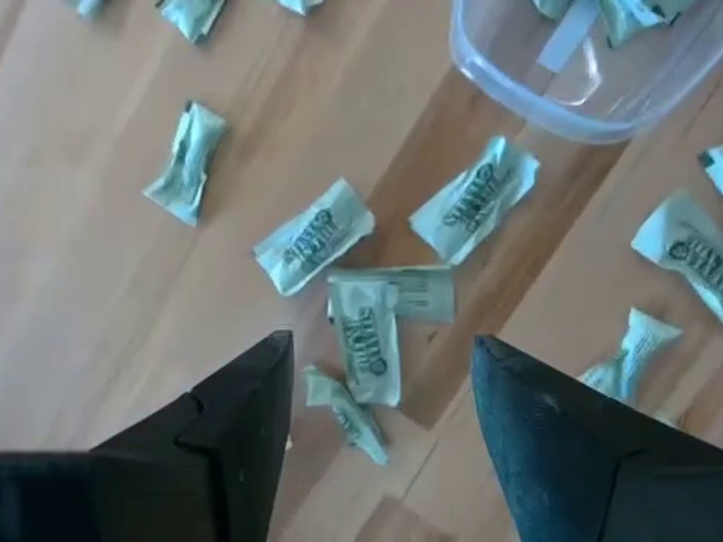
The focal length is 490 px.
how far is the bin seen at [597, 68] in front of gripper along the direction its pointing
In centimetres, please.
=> ~14.3 cm
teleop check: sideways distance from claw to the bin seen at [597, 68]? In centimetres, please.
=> right 10.4 cm
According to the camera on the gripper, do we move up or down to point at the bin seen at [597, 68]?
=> up
